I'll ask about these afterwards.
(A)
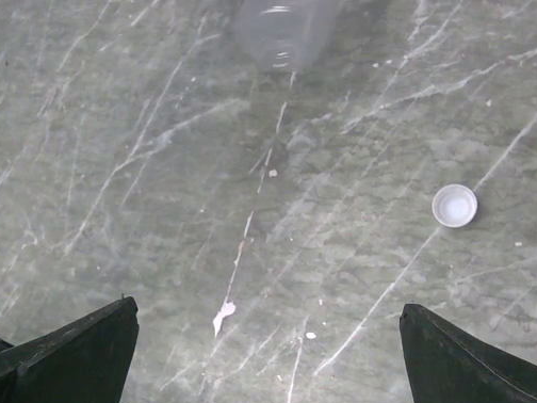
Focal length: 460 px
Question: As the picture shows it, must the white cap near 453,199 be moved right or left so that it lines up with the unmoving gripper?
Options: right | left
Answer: left

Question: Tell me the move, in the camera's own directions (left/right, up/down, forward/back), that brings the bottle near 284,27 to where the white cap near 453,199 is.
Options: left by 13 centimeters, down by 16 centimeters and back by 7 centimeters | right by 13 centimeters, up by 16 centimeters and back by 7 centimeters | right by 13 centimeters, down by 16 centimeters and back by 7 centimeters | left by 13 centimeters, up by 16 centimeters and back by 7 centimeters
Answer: right by 13 centimeters, down by 16 centimeters and back by 7 centimeters

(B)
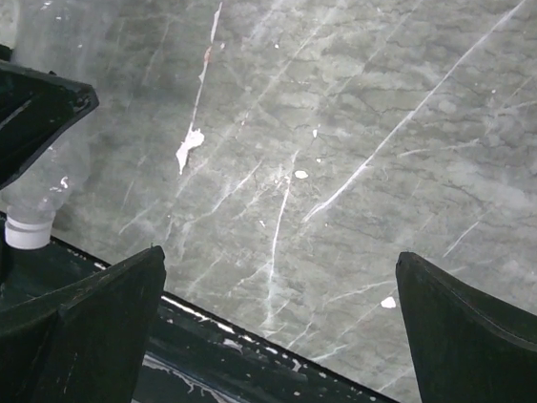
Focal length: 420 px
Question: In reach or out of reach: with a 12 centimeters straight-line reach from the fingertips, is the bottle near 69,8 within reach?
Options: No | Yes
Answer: No

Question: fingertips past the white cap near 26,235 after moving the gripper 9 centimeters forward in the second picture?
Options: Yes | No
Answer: No

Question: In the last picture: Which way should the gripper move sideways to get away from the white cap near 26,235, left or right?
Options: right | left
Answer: right

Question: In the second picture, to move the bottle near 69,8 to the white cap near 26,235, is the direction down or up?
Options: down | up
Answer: down

